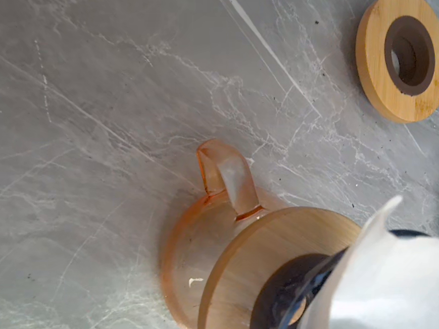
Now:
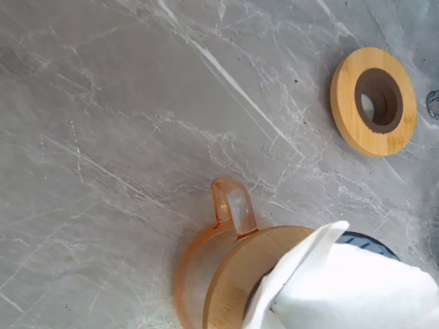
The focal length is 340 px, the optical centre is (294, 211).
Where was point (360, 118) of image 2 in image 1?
[389, 75]
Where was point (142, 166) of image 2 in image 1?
[128, 108]
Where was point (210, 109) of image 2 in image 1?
[214, 45]
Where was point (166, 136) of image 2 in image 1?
[160, 74]
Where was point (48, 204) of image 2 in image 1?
[5, 146]
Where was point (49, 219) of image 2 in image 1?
[6, 166]
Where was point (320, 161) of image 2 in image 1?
[337, 122]
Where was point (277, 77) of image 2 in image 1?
[295, 14]
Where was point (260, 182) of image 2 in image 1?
[270, 141]
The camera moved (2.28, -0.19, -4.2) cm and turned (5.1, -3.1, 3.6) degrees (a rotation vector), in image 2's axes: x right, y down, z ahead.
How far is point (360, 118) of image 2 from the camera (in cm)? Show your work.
Match in image 1: (389, 75)
Lens distortion: small, but non-square pixels can throw off triangulation
Estimated depth ≈ 32.0 cm
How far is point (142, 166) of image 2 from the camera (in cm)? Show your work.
Match in image 1: (128, 108)
Lens distortion: small, but non-square pixels can throw off triangulation
Estimated depth ≈ 25.8 cm
